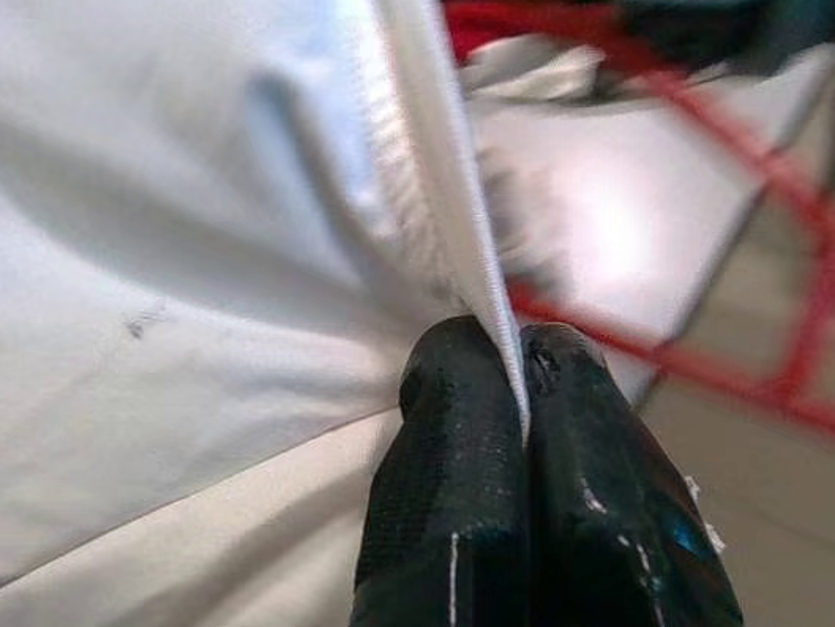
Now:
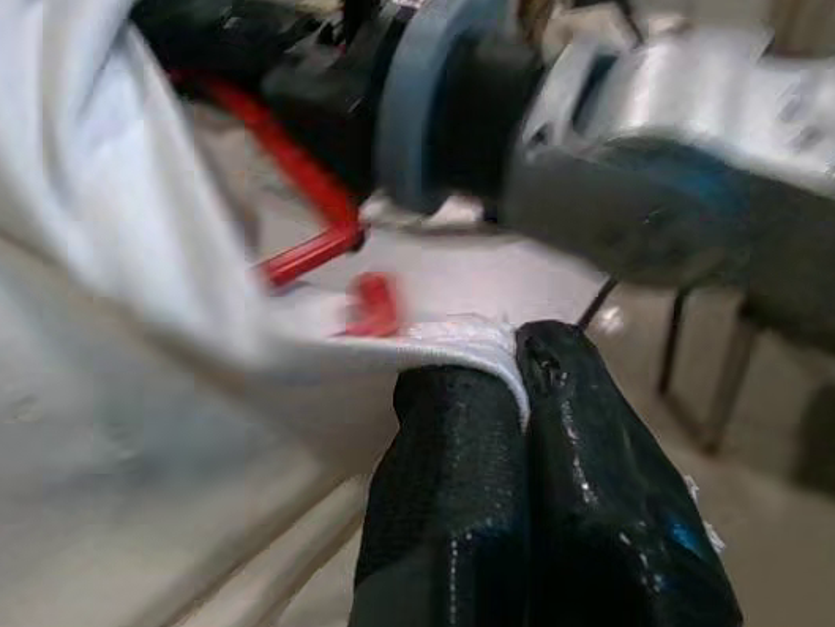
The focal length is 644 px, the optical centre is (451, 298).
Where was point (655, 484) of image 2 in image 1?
on the gripper
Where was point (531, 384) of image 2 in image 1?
on the gripper
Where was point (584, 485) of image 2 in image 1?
on the gripper
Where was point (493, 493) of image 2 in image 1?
on the gripper
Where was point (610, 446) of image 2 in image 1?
on the gripper
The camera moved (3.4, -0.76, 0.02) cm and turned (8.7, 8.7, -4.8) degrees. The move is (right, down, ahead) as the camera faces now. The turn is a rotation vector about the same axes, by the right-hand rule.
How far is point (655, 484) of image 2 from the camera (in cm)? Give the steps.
Same point in image 1: it moves with the camera, so can't triangulate
Estimated depth ≈ 6.2 cm
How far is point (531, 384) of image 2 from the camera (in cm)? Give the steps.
Same point in image 1: it moves with the camera, so can't triangulate
Estimated depth ≈ 7.6 cm
